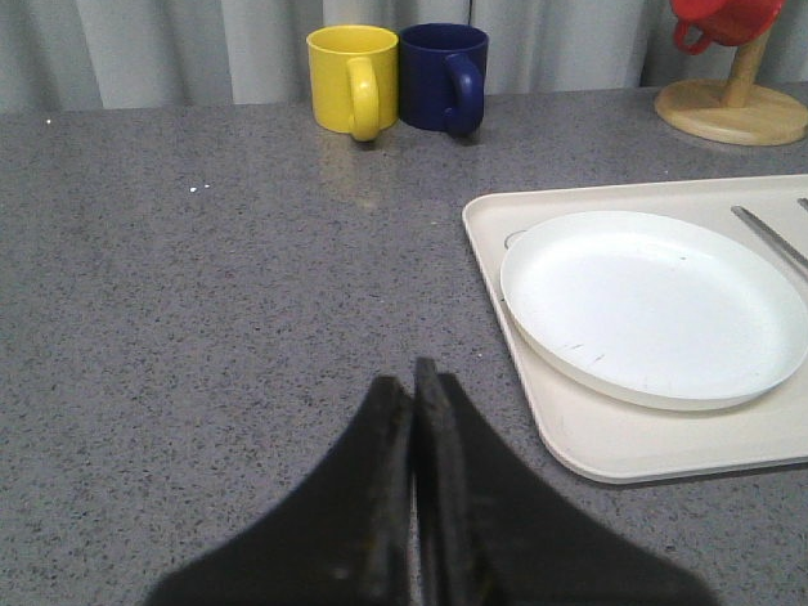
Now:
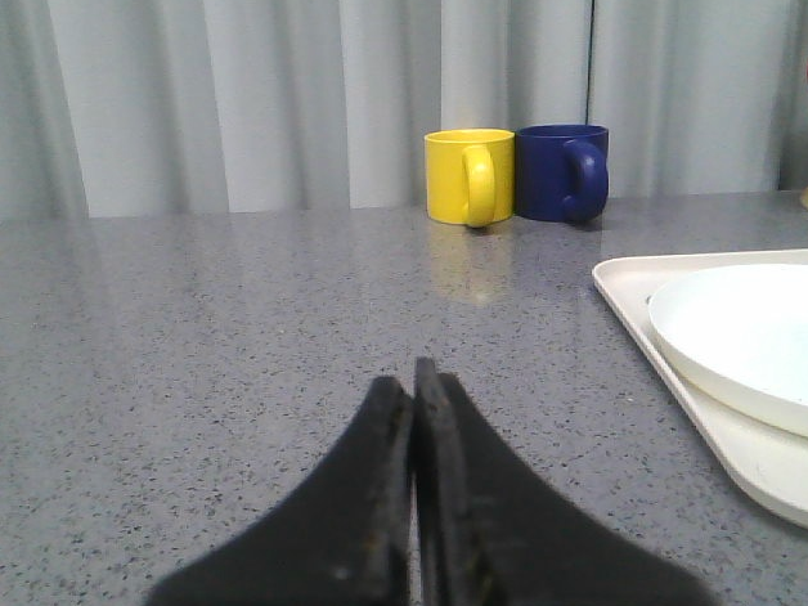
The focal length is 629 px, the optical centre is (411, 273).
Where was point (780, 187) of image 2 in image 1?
[642, 83]
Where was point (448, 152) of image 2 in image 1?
[332, 62]
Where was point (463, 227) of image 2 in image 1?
[350, 138]
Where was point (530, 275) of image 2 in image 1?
[410, 208]
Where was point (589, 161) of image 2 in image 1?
[467, 80]
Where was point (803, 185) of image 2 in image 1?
[661, 83]
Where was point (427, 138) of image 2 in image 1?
[310, 41]
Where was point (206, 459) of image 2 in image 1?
[132, 440]
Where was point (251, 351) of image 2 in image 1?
[155, 313]
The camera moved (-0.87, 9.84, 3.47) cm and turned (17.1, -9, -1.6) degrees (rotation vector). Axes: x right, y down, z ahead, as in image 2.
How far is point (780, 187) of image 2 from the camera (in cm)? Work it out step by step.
Match in image 1: (642, 83)
Lens distortion: small
With the camera's turn undone = (642, 83) rotated by (-17.1, 9, 1.6) degrees = (752, 278)
Shift in y = 278 - 187 = 91 px
Pixels from centre = 278 - 273 = 5 px
Depth = (focal length · move down - pixels from centre · move ahead) / shift = (629 · 9.84 - 5 · 3.47) / 91 = (6189.36 - 17.35) / 91 = 6172.01 / 91 = 67.8 cm
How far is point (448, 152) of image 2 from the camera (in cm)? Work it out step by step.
Match in image 1: (332, 62)
Lens distortion: small
With the camera's turn undone = (332, 62) rotated by (-17.1, 9, 1.6) degrees = (436, 258)
Shift in y = 258 - 152 = 106 px
Pixels from centre = 258 - 273 = -15 px
Depth = (focal length · move down - pixels from centre · move ahead) / shift = (629 · 9.84 - (-15) · 3.47) / 106 = (6189.36 - (-52.05)) / 106 = 6241.41 / 106 = 58.9 cm
